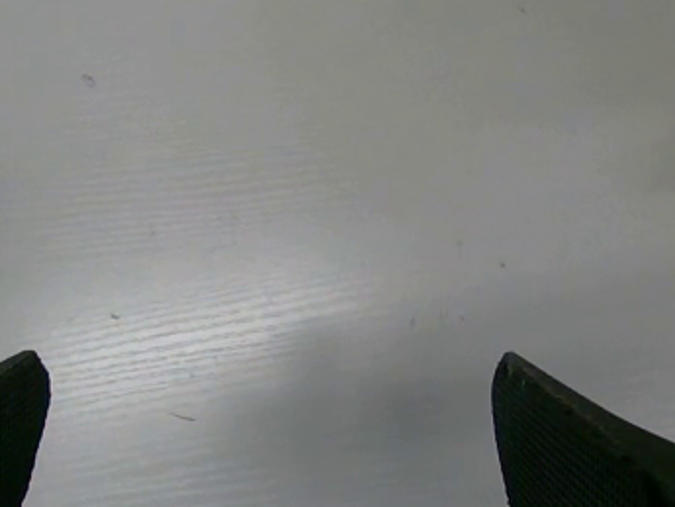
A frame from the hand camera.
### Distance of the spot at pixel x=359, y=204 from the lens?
369 mm.

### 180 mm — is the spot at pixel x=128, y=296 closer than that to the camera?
No.

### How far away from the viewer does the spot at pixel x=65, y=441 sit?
349 mm.

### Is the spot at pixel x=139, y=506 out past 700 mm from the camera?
No.

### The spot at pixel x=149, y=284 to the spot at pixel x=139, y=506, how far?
103 mm.

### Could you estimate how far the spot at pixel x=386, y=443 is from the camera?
356 mm.

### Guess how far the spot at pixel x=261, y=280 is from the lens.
363 mm.

